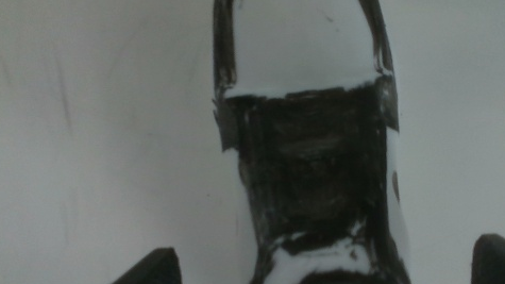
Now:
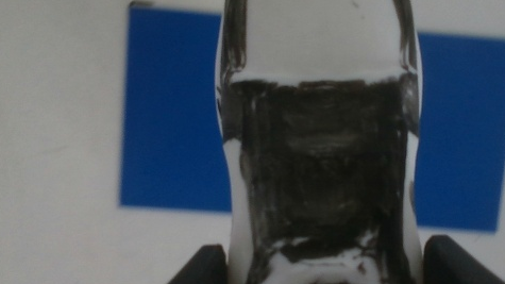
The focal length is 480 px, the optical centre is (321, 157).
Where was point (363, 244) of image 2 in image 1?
moved
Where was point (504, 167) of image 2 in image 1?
out of view
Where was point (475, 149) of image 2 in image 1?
out of view
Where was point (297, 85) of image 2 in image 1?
moved
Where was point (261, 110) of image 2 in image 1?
moved
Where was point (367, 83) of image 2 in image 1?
moved
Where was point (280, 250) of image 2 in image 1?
moved
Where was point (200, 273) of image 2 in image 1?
on the gripper
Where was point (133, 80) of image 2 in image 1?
out of view
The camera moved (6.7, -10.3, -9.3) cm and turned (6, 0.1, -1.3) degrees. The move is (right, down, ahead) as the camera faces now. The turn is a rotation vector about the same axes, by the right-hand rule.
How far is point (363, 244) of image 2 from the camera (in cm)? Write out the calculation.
In image 1: it moved, so can't triangulate
Estimated depth ≈ 9.4 cm
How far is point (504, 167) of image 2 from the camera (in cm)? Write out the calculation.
In image 1: out of view, so can't triangulate
Estimated depth ≈ 24.8 cm
